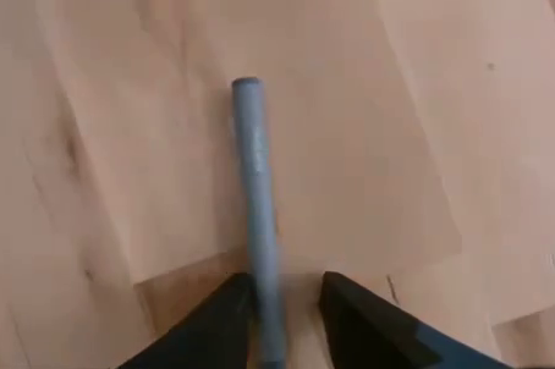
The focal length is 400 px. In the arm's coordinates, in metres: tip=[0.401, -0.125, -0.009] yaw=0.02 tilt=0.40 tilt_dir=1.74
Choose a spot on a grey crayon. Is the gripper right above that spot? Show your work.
Grey crayon: pixel (257, 232)
Spot straight below the gripper: (293, 287)
Error right in the image ≈ -0.010 m
Error up in the image ≈ 0.015 m
Image right, in the arm's axes = (cos(yaw), sin(yaw)) = (cos(0.02), sin(0.02)) = (1.000, 0.020)
Image up, in the arm's axes = (-sin(yaw), cos(yaw)) = (-0.020, 1.000)
Move = error right · image right + error up · image up = -0.010 · (1.000, 0.020) + 0.015 · (-0.020, 1.000) = (-0.010, 0.015) m
New position = tip + move = (0.401, -0.125) + (-0.010, 0.015) = (0.391, -0.110) m
Length of the move = √((-0.010)² + 0.015²) = 0.018 m
Lined up (within 0.02 m)? 0.018 < 0.02, so yes
